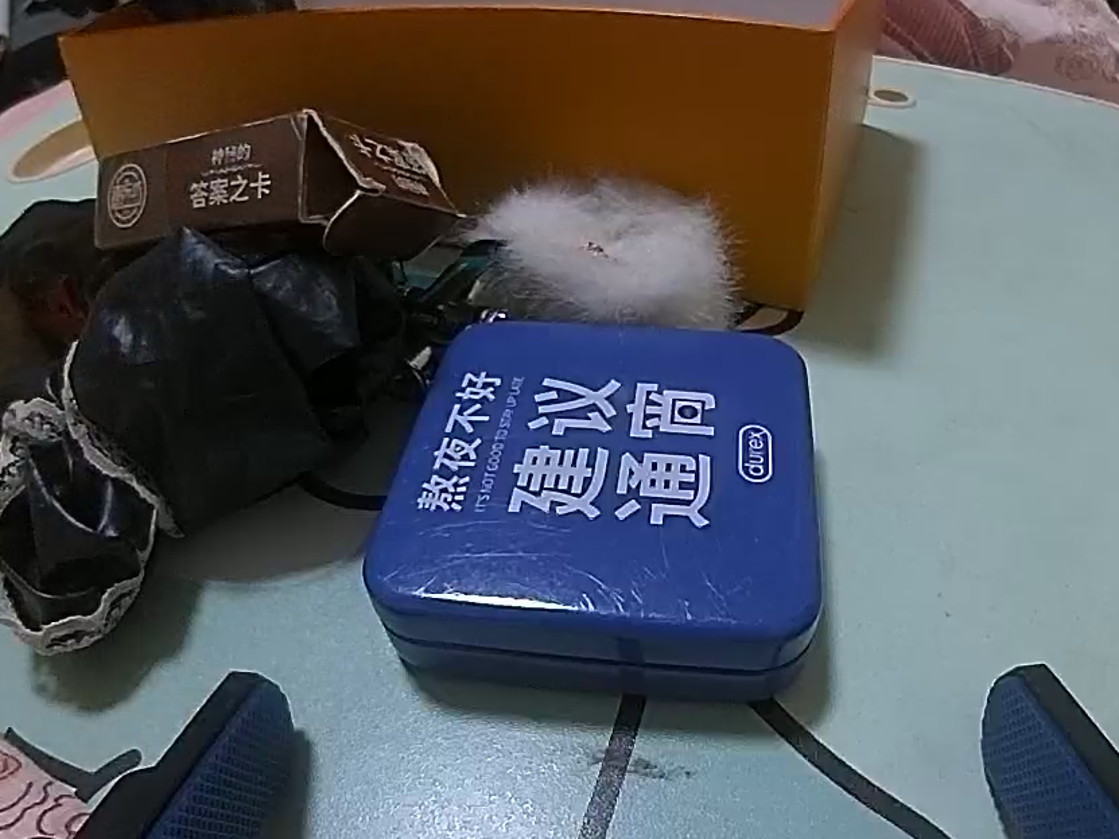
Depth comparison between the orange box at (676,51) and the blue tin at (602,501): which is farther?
orange box
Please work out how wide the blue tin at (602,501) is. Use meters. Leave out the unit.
0.062
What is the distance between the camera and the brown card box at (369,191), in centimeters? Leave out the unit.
12.7
